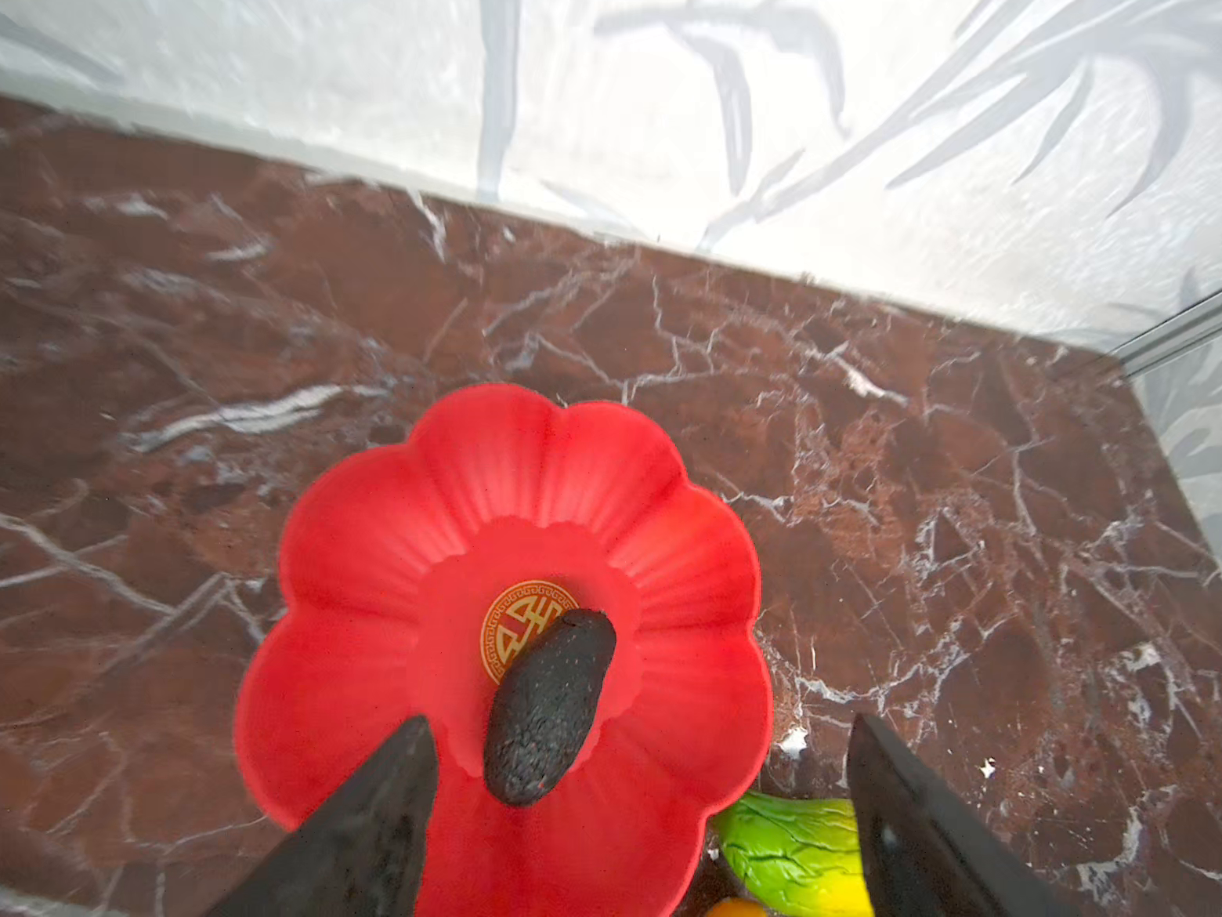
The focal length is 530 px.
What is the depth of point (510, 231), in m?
0.42
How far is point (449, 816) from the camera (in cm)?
24.6
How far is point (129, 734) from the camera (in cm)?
23.4
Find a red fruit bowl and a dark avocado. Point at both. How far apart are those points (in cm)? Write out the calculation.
Red fruit bowl: pixel (521, 491), depth ≈ 32.5 cm
Dark avocado: pixel (547, 696), depth ≈ 24.9 cm
Gap in the image plane ≈ 8.9 cm
Depth gap = 32.5 − 24.9 = 7.6 cm
Distance = √(gap in the image plane² + depth gap²) = √(8.9² + 7.6²) = 11.7 cm
